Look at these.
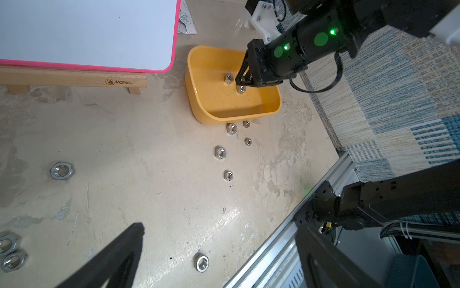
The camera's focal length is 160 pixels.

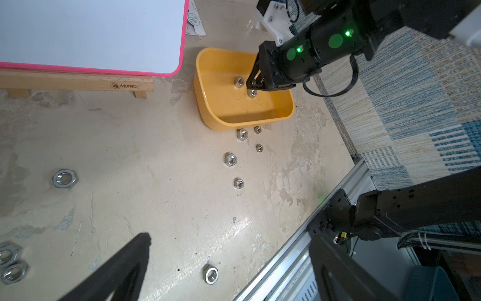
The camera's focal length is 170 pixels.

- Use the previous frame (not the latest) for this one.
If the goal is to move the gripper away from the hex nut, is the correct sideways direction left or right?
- Right
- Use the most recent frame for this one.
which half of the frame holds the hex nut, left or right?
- Left
